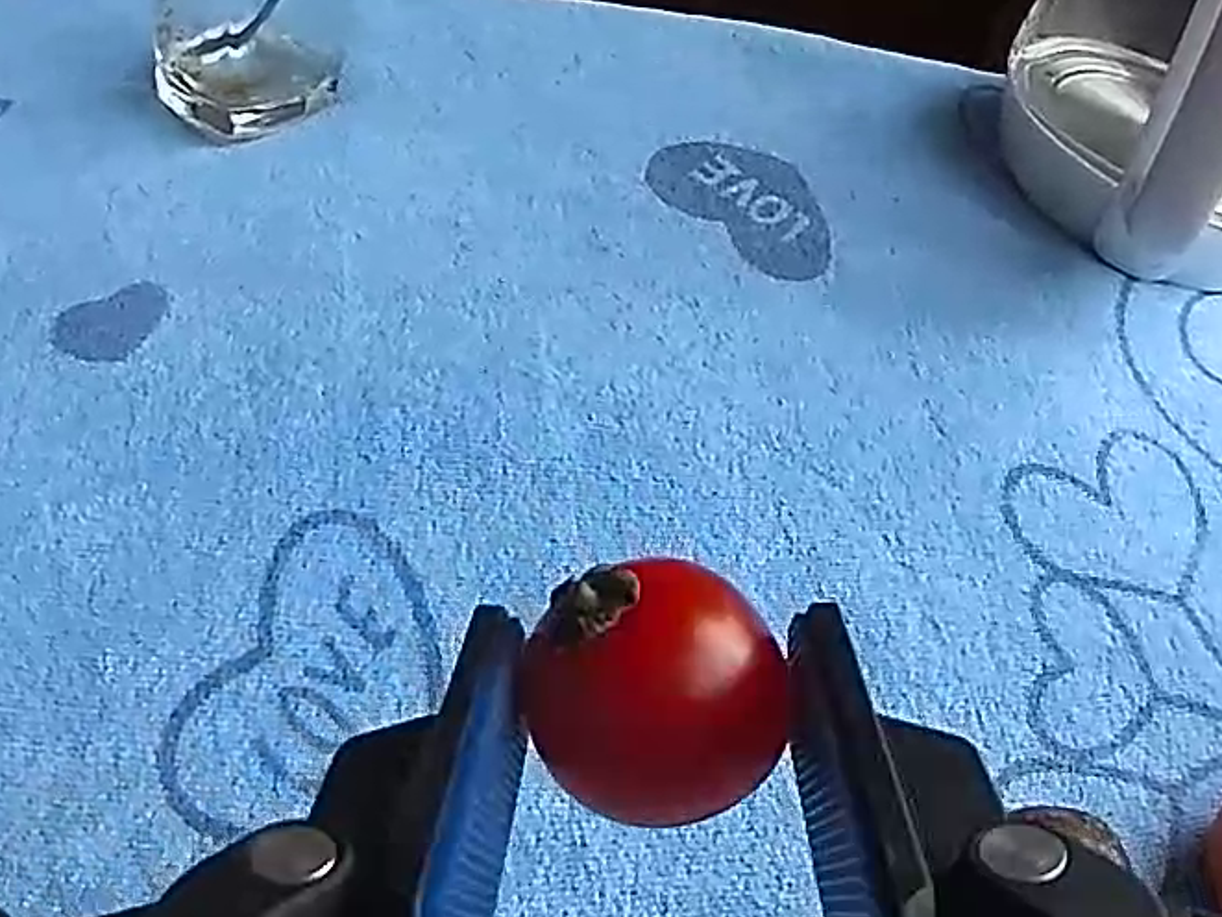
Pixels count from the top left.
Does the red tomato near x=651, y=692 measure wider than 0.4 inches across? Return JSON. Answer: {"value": true}
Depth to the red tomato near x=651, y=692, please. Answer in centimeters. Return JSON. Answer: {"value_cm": 10.9}
